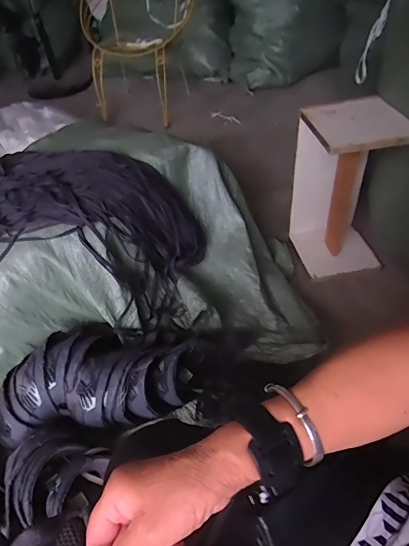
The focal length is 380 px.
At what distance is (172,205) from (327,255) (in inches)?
21.43

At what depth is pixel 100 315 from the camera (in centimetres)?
89.0

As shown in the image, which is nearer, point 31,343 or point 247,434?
point 247,434

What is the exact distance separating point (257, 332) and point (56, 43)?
7.860 feet

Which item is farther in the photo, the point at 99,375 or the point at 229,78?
the point at 229,78

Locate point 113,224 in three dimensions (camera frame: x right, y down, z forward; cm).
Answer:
(-20.4, -10.9, 86.2)

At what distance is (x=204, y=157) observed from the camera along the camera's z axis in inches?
40.72

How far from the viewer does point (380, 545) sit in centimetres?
32.4

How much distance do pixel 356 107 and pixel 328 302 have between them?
0.50 metres

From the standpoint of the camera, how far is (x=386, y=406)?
28.3 centimetres

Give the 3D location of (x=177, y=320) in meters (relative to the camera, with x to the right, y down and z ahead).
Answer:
(-0.070, 0.124, 0.993)

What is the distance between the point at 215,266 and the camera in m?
1.07

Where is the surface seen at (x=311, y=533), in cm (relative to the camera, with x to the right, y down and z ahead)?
(9.2, 22.3, 32.4)

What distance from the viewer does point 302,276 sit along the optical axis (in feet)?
3.75

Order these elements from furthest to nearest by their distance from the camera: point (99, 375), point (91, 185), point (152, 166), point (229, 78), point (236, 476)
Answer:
point (229, 78), point (152, 166), point (91, 185), point (99, 375), point (236, 476)

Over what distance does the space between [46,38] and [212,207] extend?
2077 millimetres

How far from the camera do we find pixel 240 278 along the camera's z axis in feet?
3.37

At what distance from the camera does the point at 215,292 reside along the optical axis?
41.56 inches

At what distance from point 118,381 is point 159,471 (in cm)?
51.5

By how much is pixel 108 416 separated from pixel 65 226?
1.333ft

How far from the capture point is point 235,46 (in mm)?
2309

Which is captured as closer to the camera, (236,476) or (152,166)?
(236,476)

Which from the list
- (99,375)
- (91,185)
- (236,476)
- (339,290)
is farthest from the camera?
(339,290)
